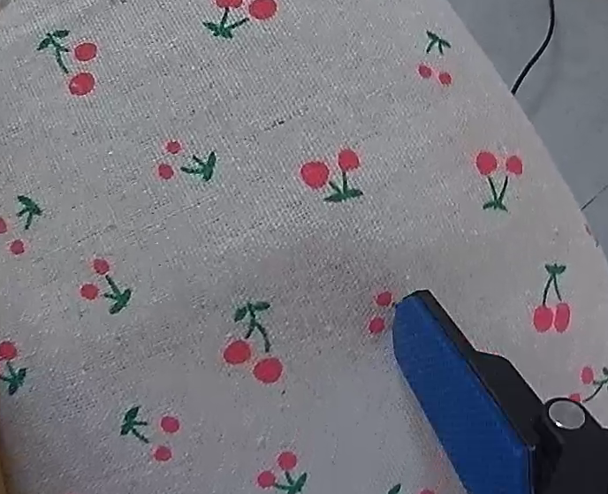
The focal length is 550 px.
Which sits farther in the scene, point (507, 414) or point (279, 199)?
point (279, 199)

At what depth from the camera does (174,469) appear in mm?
113

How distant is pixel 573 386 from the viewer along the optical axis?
133 millimetres

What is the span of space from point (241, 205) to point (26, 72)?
0.059 metres

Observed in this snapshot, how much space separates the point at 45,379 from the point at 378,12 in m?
0.117

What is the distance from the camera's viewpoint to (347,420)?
4.75 inches

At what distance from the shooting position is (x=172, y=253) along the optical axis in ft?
0.376

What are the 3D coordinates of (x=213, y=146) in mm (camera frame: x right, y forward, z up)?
(-20, 118, 22)

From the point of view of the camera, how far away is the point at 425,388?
4.30 inches

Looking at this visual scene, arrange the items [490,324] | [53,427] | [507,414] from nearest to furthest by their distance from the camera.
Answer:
[507,414], [53,427], [490,324]

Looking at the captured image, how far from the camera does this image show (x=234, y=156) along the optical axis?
0.119 m

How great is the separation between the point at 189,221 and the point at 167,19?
0.159 feet

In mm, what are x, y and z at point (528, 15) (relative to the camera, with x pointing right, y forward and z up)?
(219, 445, 199)

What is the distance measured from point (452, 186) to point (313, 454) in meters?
0.069

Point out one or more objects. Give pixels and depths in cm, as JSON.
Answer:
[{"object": "cherry-print cloth", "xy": [183, 9], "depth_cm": 11.8}]

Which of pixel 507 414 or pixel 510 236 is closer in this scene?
pixel 507 414

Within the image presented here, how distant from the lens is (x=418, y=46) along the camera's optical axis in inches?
5.05

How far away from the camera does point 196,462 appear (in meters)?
0.114
